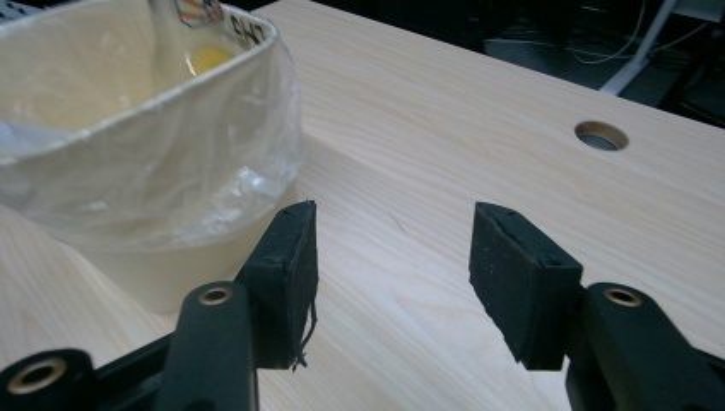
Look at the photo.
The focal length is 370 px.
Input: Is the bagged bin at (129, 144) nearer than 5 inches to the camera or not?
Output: no
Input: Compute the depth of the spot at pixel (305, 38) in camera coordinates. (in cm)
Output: 53.3 centimetres
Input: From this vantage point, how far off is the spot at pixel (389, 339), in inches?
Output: 9.2 inches
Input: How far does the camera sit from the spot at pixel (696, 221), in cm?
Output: 29.2 centimetres
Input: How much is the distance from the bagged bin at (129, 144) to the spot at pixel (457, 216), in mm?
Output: 230 millimetres
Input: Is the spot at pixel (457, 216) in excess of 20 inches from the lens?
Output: no
